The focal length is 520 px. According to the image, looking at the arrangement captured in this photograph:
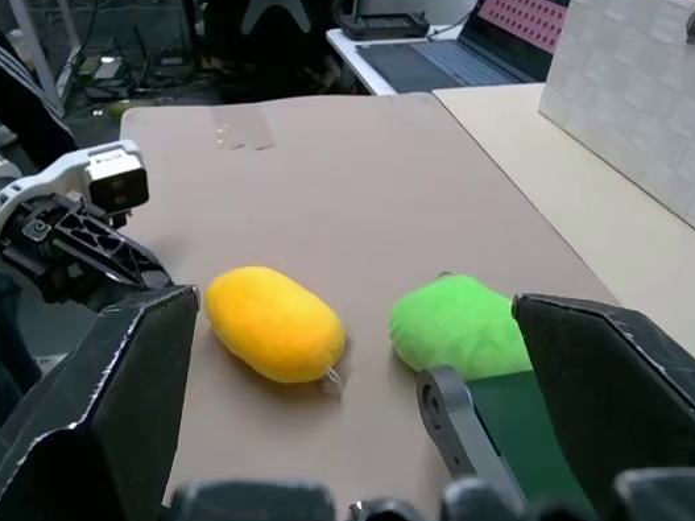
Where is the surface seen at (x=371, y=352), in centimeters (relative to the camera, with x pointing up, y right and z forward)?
(-6.0, 1.5, 33.8)

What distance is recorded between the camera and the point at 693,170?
1.513 ft

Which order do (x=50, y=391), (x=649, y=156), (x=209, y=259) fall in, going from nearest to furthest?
(x=50, y=391) → (x=209, y=259) → (x=649, y=156)

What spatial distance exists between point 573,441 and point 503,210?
0.45 m

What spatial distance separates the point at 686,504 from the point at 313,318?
10.12 inches

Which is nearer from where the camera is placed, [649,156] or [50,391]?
[50,391]

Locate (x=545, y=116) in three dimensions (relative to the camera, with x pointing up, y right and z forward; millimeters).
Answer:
(168, 231, 624)

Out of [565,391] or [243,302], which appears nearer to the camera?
[565,391]

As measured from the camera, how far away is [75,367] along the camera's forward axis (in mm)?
64

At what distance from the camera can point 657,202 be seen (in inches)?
20.69

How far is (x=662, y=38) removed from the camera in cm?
47.2

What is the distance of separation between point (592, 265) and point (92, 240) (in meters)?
0.39

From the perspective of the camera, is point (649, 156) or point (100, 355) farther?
point (649, 156)

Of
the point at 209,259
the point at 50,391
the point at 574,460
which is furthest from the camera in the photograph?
the point at 209,259

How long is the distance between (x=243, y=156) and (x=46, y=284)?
0.28 metres

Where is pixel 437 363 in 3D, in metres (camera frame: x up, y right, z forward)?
(-0.059, 0.051, 0.298)

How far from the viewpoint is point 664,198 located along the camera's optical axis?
49.2 centimetres

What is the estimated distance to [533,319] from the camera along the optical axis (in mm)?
98

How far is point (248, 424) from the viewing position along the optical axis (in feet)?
0.95

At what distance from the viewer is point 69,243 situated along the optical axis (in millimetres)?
281

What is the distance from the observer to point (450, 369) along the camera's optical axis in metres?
0.26

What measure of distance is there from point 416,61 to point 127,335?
111.5 cm

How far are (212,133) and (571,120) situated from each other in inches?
15.47
